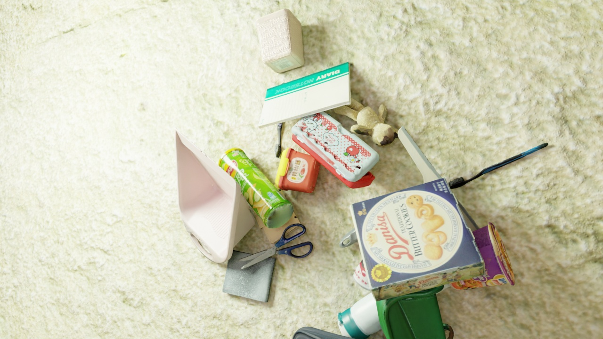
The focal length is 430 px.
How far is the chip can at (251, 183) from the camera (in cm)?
95.4
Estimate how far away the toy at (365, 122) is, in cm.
91.3
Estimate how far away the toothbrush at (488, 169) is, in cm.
81.0
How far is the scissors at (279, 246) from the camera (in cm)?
93.6
